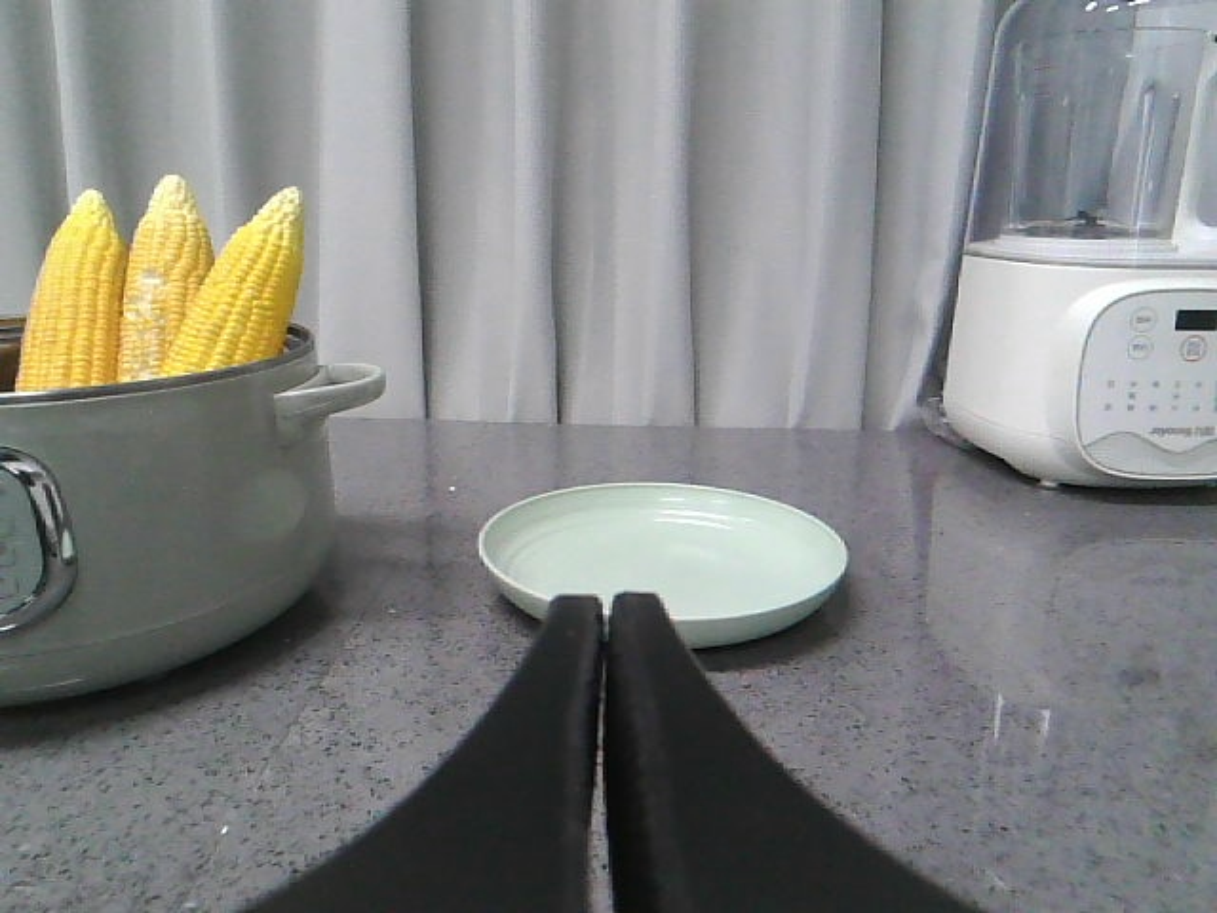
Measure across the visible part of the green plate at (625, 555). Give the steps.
Physical size ~ 19.2 cm
Opposite edges: (478, 535), (837, 586)
Size in pixels = sqrt((837 - 478)**2 + (586 - 535)**2) = 363 px
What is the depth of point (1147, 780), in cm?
35.9
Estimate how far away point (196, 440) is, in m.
0.385
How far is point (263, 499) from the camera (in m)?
0.417
